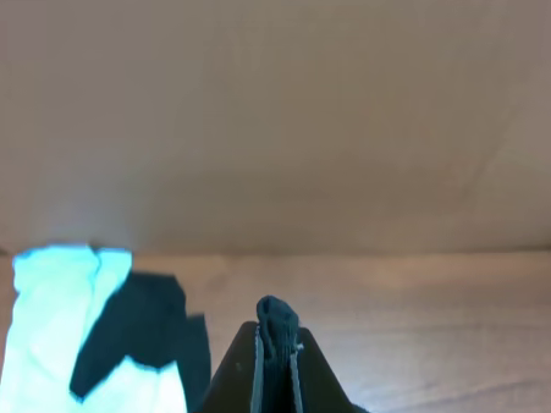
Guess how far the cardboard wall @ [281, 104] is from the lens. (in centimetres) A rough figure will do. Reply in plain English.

Along the camera's viewing axis, the cardboard wall @ [281, 104] is 50 centimetres out.

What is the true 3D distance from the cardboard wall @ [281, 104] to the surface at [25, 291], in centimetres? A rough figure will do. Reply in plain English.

The distance from the cardboard wall @ [281, 104] to the surface at [25, 291] is 55 centimetres.

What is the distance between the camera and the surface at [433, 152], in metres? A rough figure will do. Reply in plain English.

The distance from the camera to the surface at [433, 152] is 0.58 metres.

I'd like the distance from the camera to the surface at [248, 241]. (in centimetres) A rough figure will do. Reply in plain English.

The surface at [248, 241] sits 74 centimetres from the camera.

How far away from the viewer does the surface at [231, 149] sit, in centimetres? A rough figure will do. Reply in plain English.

The z-distance from the camera to the surface at [231, 149] is 56 centimetres.

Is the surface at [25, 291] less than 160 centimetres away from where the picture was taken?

yes

